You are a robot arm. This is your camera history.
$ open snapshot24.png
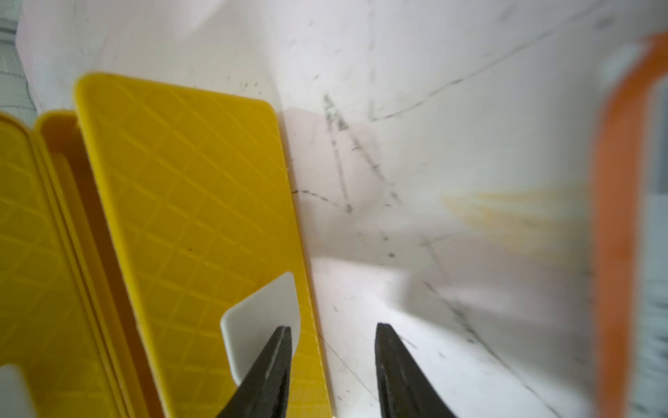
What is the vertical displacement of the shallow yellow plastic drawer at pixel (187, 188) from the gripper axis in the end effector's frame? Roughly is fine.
55 mm up

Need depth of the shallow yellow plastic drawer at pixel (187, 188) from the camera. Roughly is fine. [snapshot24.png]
84 mm

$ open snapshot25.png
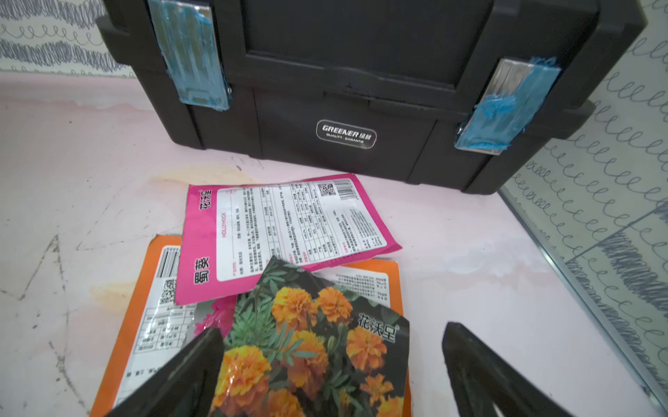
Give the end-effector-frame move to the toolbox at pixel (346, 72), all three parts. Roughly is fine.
11 mm right, 92 mm up and 148 mm forward

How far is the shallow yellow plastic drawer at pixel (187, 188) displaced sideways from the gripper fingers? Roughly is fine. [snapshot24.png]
52 mm left

